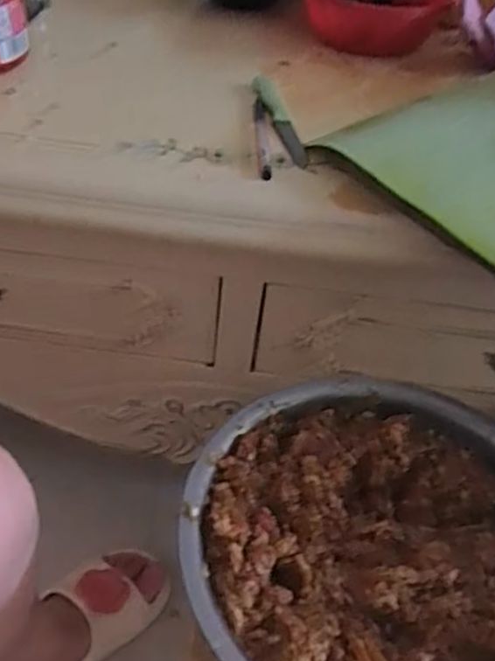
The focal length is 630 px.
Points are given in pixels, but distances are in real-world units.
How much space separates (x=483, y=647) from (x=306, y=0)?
0.685 meters

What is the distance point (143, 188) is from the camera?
0.521 meters

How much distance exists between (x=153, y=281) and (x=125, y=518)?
0.440 m

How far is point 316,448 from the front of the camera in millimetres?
445

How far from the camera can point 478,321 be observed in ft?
1.881

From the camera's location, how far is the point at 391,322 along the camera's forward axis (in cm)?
58.6

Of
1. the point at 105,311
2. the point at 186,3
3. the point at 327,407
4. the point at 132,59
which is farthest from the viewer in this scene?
the point at 186,3

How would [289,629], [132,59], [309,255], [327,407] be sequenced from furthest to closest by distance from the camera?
[132,59] > [309,255] > [327,407] > [289,629]

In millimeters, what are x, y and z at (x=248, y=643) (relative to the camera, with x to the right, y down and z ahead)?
(1, 187, 371)

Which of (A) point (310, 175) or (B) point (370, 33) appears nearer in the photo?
(A) point (310, 175)

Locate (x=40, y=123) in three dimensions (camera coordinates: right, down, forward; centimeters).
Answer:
(-18.4, -18.4, 55.7)

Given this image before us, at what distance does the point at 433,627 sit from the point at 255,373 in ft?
1.044

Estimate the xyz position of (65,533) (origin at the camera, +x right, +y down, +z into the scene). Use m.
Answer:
(-0.255, 0.284, 0.856)

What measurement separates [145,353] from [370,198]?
0.273 metres

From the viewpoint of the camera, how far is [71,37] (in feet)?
2.313

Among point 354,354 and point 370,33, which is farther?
point 370,33

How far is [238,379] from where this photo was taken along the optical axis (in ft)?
2.175

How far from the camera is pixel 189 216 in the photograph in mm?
511

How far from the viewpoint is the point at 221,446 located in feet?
1.442

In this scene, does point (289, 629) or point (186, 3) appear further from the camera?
point (186, 3)

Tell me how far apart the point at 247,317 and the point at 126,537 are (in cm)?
43.7

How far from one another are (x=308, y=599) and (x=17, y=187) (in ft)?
1.243

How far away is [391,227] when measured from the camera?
20.01 inches
